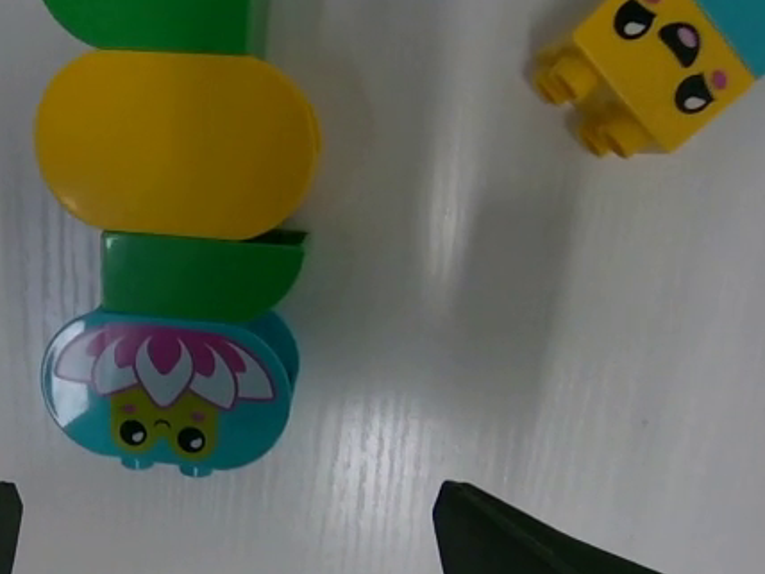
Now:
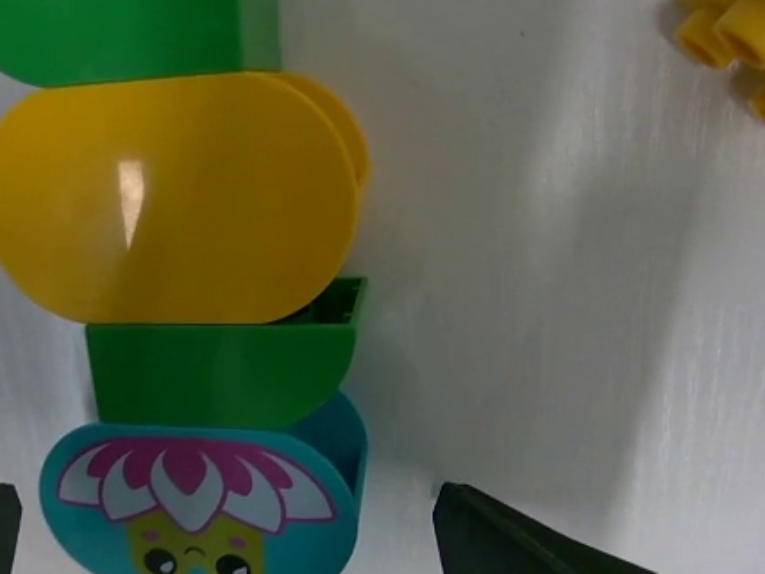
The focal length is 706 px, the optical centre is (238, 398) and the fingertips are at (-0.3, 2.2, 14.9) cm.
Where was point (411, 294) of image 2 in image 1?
[343, 247]
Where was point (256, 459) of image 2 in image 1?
[220, 347]
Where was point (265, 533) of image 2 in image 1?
[220, 409]
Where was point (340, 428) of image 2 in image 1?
[282, 343]
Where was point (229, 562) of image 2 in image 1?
[189, 433]
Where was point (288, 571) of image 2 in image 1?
[234, 442]
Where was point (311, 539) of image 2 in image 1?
[255, 415]
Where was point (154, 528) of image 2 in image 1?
[132, 402]
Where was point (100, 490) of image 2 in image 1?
[94, 368]
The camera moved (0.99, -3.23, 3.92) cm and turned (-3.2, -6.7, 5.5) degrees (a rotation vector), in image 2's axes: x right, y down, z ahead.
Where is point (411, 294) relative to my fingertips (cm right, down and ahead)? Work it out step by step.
Same point in image 1: (343, 247)
Lens distortion: small
Corrected for the turn = (343, 247) rotated by (3.2, 6.7, -5.5) degrees = (414, 187)
Shift in y = 187 - 294 = -107 px
Pixels from centre = 187 - 398 = -211 px
Depth = (focal length * move down - pixels from centre * move ahead) / shift = (706 * (-3.23) - (-211) * 3.92) / (-107) = (-2280.38 - (-827.12)) / (-107) = -1453.26 / (-107) = 13.6 cm
Right of the camera = (x - centre x) * depth / focal length = (411 - 238) * 13.6 / 706 = 3.3 cm
Down from the camera = (y - centre y) * depth / focal length = (294 - 398) * 13.6 / 706 = -2.0 cm
Offset = (right, down, depth) - fingertips = (3.3, -2.0, 13.6) - (-0.3, 2.2, 14.9) = (3.6, -4.2, -1.3) cm
Between the fingers? no
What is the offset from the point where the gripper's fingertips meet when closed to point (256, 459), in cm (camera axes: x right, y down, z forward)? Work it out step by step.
Same point in image 1: (220, 347)
Lens distortion: small
Corrected for the turn = (220, 347) rotated by (3.2, 6.7, -5.5) degrees = (296, 305)
Shift in y = 305 - 459 = -154 px
Pixels from centre = 305 - 398 = -93 px
Depth = (focal length * move down - pixels from centre * move ahead) / shift = (706 * (-3.23) - (-93) * 3.92) / (-154) = (-2280.38 - (-364.56)) / (-154) = -1915.82 / (-154) = 12.4 cm
Right of the camera = (x - centre x) * depth / focal length = (256 - 238) * 12.4 / 706 = 0.3 cm
Down from the camera = (y - centre y) * depth / focal length = (459 - 398) * 12.4 / 706 = 1.1 cm
Offset = (right, down, depth) - fingertips = (0.3, 1.1, 12.4) - (-0.3, 2.2, 14.9) = (0.6, -1.1, -2.5) cm
Between the fingers? no
